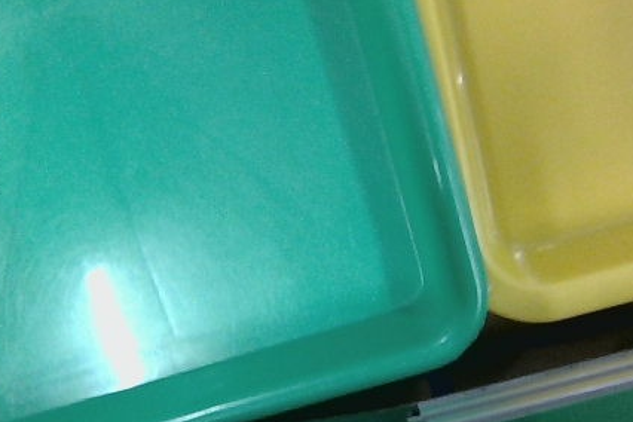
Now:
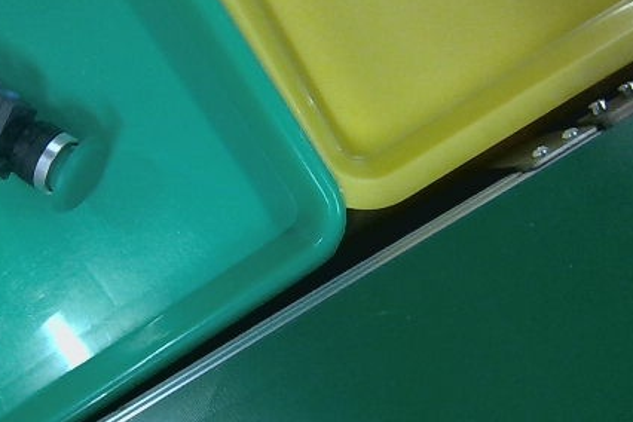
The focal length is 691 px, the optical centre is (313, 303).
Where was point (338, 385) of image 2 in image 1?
out of view
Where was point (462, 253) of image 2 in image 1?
[628, 421]
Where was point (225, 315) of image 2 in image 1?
[302, 392]
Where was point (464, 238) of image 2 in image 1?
out of view
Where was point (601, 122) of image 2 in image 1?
out of view
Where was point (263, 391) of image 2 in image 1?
out of view
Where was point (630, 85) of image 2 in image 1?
out of view
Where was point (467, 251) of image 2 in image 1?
out of view
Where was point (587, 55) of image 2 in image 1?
out of view
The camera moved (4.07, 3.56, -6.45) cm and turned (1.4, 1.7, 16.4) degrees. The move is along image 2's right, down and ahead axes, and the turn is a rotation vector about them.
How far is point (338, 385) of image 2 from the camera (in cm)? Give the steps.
Same point in image 1: out of view, so can't triangulate
Depth ≈ 30.2 cm
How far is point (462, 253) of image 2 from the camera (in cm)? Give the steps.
Same point in image 1: (628, 421)
Lens distortion: small
With the camera's turn undone = (628, 421) rotated by (-1.4, -1.7, -16.4) degrees = (627, 346)
Shift in x = 627 − 462 = 165 px
Pixels from centre = 627 − 313 = 314 px
Depth = (focal length × move right − pixels from centre × move ahead) ÷ shift = (691 × 4.07 − 314 × (-6.45)) ÷ 165 = (2812.37 − (-2025.3)) ÷ 165 = 4837.67 ÷ 165 = 29.3 cm
